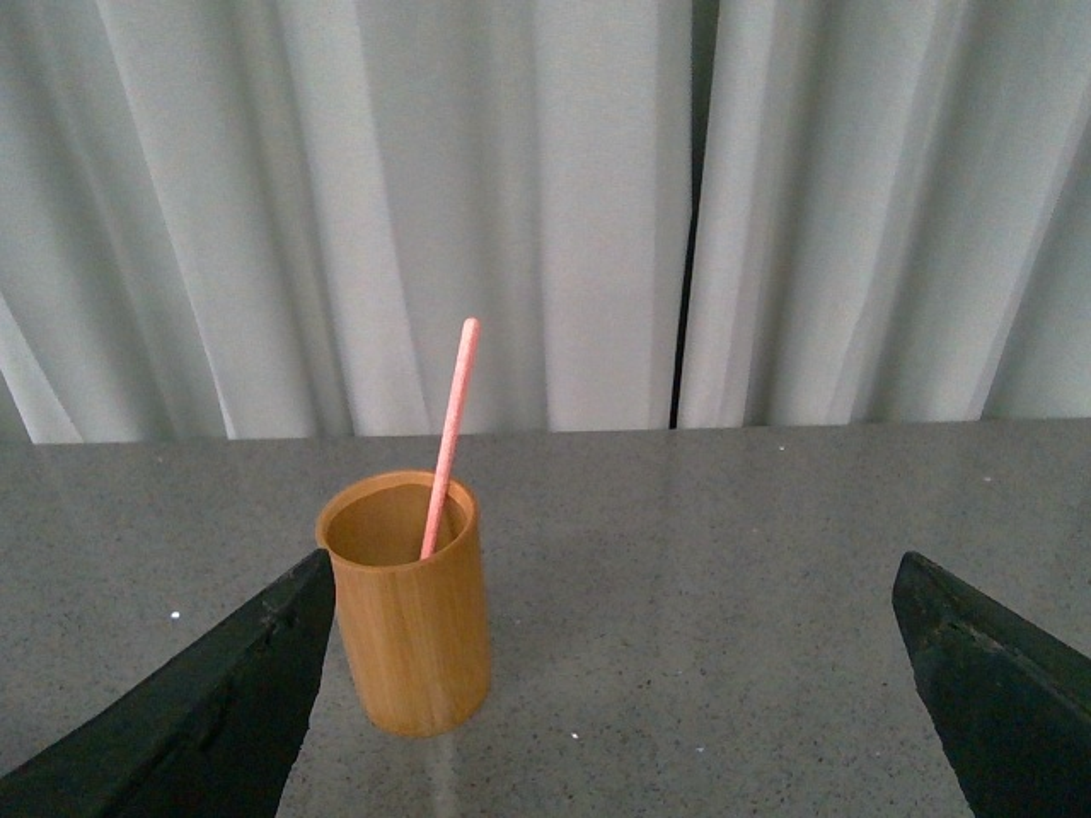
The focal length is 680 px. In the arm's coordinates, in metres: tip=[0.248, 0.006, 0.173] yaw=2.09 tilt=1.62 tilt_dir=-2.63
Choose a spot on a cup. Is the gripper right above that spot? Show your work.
Cup: pixel (411, 614)
Going straight down, the gripper lands: below the image
Error right in the image: about -0.076 m
Error up in the image: about 0.167 m
Image right, in the arm's axes = (cos(yaw), sin(yaw)) = (cos(2.09), sin(2.09)) = (-0.496, 0.868)
Image up, in the arm's axes = (-sin(yaw), cos(yaw)) = (-0.868, -0.496)
Move = error right * image right + error up * image up = -0.076 * (-0.496, 0.868) + 0.167 * (-0.868, -0.496) = (-0.107, -0.149) m
New position = tip + move = (0.248, 0.006) + (-0.107, -0.149) = (0.141, -0.143) m
Distance to move = sqrt((-0.107)^2 + (-0.149)^2) = 0.183 m
Lined up (within 0.02 m)? 0.183 >= 0.02, so no
